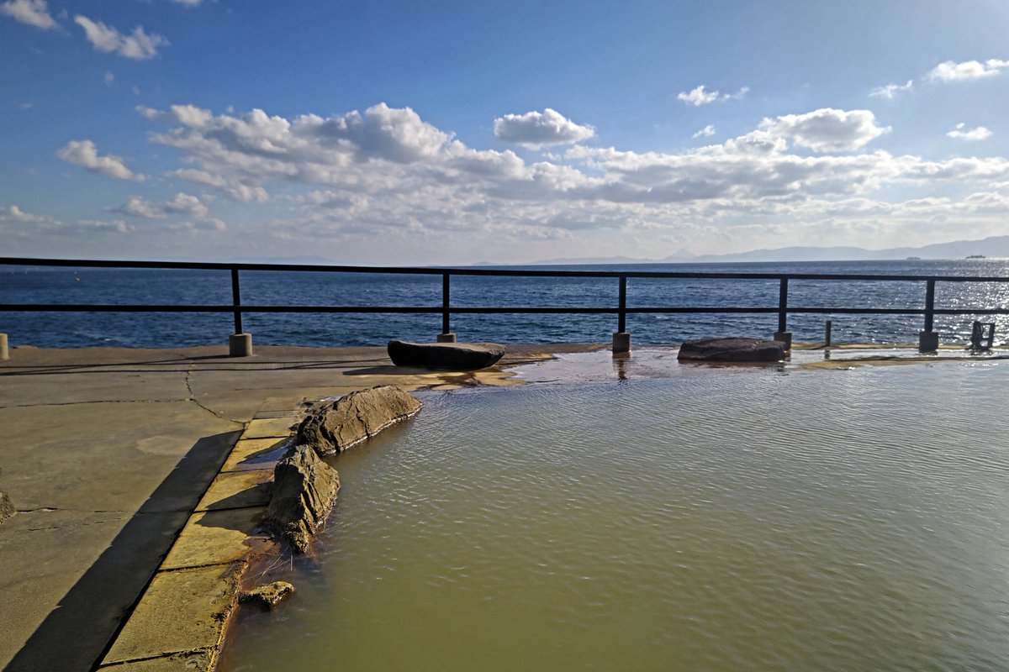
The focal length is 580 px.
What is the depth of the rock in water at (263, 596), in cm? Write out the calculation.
Endpoints: (239, 603), (293, 585)
Physical size ≈ 19.1 cm
Size in the image = sqrt((293 - 239)^2 + (603 - 585)^2) = 57 px
Distance = focal length * physical size / size in the image = 580 * 19.1 / 57 = 194.4 cm
